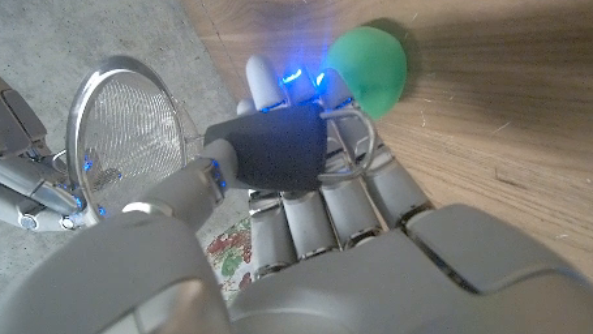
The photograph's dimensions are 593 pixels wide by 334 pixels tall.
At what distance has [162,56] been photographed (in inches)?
34.71

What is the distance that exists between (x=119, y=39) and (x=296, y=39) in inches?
26.41

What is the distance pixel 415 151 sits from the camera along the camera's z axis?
295 mm

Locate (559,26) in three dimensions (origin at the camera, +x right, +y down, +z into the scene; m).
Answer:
(0.132, -0.064, 0.142)

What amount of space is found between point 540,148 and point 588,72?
0.052 meters

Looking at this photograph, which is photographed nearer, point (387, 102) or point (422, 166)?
point (387, 102)

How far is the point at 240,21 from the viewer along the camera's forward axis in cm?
53.7

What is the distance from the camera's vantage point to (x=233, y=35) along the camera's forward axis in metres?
0.616

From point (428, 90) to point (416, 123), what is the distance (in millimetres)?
38

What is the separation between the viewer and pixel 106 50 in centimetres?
82.4

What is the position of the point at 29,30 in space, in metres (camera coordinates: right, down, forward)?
(-0.643, -0.301, 0.754)

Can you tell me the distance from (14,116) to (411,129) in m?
0.367

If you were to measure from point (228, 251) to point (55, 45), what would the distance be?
2.253 ft

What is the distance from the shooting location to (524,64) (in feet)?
0.540

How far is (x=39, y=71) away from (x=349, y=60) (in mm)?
896

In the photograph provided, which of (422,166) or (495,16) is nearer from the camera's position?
(495,16)

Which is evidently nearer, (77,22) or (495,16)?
(495,16)

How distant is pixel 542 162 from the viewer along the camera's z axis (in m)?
0.184

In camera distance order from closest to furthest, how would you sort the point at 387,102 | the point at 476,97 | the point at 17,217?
the point at 476,97 → the point at 387,102 → the point at 17,217

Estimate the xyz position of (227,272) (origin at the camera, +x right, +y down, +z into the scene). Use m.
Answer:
(-0.209, 0.298, 0.897)

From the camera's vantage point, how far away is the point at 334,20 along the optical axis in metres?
0.297

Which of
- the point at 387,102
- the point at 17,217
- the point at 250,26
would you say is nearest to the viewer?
the point at 387,102

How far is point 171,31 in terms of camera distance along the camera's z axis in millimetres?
878
